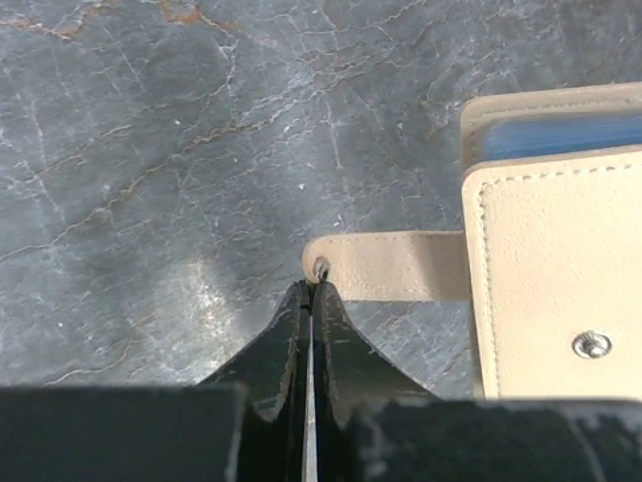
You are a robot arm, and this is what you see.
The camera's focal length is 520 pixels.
**Question:** In this image, which is closer: the point at 515,134 or the point at 176,318? Answer in JSON.
**Answer:** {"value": "point at 515,134"}

**Question:** What's the depth of the point at 278,253 in this frame, in centimeters? No need to be exact. Answer in JSON.
**Answer:** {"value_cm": 24}

**Question:** which one is more distant the point at 559,249 or the point at 107,375
Answer in JSON.
**Answer:** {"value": "point at 107,375"}

**Question:** What's the distance from my viewpoint to the point at 558,10, in centimeters? No need to be exact. Answer in JSON.
**Answer:** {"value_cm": 33}

**Question:** How far does the point at 558,10 sit from the point at 250,232, in centimeters? No need to be exact. Answer in JSON.
**Answer:** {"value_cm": 25}

**Question:** Let me know the depth of the point at 250,232. Report lengths in centimeters. No need to be exact. Answer in JSON.
**Answer:** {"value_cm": 23}

